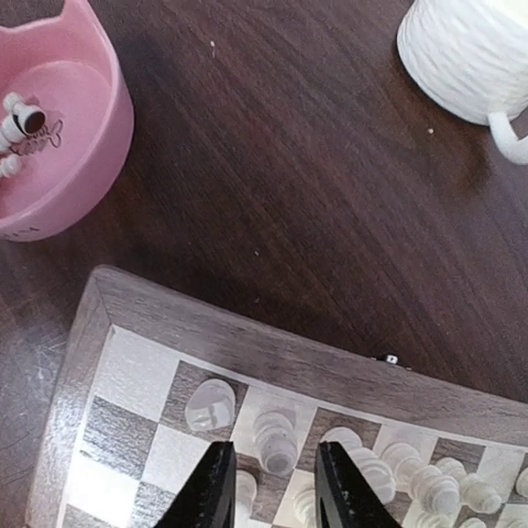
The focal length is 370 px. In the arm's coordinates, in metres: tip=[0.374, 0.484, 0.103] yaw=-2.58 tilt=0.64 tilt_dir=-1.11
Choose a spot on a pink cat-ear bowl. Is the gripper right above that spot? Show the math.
Pink cat-ear bowl: pixel (57, 61)
Where the gripper would land: (266, 421)
Error right in the image ≈ -0.127 m
Error up in the image ≈ 0.198 m
Image right, in the arm's axes = (cos(yaw), sin(yaw)) = (cos(-2.58), sin(-2.58)) = (-0.846, -0.533)
Image up, in the arm's axes = (-sin(yaw), cos(yaw)) = (0.533, -0.846)
Move = error right * image right + error up * image up = -0.127 * (-0.846, -0.533) + 0.198 * (0.533, -0.846) = (0.213, -0.100) m
New position = tip + move = (0.374, 0.484) + (0.213, -0.100) = (0.587, 0.384) m
Distance to move = sqrt(0.213^2 + (-0.100)^2) = 0.235 m
Lined up (within 0.02 m)? 0.235 >= 0.02, so no
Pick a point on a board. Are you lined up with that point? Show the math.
Board: pixel (121, 450)
Where the gripper would land: (266, 421)
Error right in the image ≈ -0.064 m
Error up in the image ≈ -0.015 m
Image right, in the arm's axes = (cos(yaw), sin(yaw)) = (cos(-2.58), sin(-2.58)) = (-0.846, -0.533)
Image up, in the arm's axes = (-sin(yaw), cos(yaw)) = (0.533, -0.846)
Move = error right * image right + error up * image up = -0.064 * (-0.846, -0.533) + (-0.015) * (0.533, -0.846) = (0.046, 0.047) m
New position = tip + move = (0.374, 0.484) + (0.046, 0.047) = (0.420, 0.531) m
Distance to move = sqrt(0.046^2 + 0.047^2) = 0.066 m
Lined up (within 0.02 m)? 0.066 >= 0.02, so no
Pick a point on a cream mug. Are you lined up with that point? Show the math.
Cream mug: pixel (482, 57)
Where the gripper would land: (266, 421)
Error right in the image ≈ 0.114 m
Error up in the image ≈ 0.168 m
Image right, in the arm's axes = (cos(yaw), sin(yaw)) = (cos(-2.58), sin(-2.58)) = (-0.846, -0.533)
Image up, in the arm's axes = (-sin(yaw), cos(yaw)) = (0.533, -0.846)
Move = error right * image right + error up * image up = 0.114 * (-0.846, -0.533) + 0.168 * (0.533, -0.846) = (-0.007, -0.203) m
New position = tip + move = (0.374, 0.484) + (-0.007, -0.203) = (0.367, 0.281) m
Distance to move = sqrt((-0.007)^2 + (-0.203)^2) = 0.203 m
Lined up (within 0.02 m)? 0.203 >= 0.02, so no
